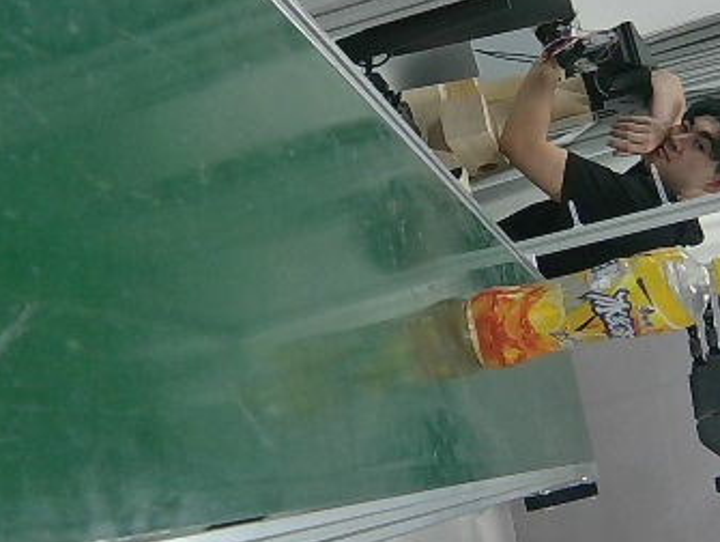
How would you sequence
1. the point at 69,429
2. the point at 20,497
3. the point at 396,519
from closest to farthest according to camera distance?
the point at 20,497
the point at 69,429
the point at 396,519

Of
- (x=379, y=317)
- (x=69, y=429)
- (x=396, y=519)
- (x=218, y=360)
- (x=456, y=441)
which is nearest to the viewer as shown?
(x=69, y=429)

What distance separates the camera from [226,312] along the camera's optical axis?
34.5 centimetres

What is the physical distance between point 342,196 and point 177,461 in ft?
0.83

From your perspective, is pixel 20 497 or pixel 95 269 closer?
pixel 20 497

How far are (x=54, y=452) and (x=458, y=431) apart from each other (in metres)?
0.48

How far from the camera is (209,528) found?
0.30 meters

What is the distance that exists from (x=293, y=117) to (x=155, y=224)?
0.17m

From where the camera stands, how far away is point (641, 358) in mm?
1787

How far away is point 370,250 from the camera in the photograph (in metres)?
0.55

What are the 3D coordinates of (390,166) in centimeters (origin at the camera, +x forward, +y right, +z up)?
(67.3, 2.1, 7.1)

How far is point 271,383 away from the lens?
0.37 metres

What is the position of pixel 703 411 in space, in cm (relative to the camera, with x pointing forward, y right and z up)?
(143.8, 50.3, -20.6)

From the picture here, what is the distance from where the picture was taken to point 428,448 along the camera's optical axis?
23.25 inches

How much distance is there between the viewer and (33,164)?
9.81 inches

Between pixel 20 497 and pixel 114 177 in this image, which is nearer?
pixel 20 497

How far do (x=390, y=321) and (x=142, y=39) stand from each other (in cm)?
26.9

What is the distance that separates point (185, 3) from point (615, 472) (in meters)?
1.57

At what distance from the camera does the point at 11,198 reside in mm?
237

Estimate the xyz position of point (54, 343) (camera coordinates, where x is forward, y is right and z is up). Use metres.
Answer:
(0.243, -0.072, -0.017)

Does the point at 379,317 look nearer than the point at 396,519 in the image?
No

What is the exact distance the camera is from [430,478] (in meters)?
0.58

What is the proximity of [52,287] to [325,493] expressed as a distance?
0.621ft
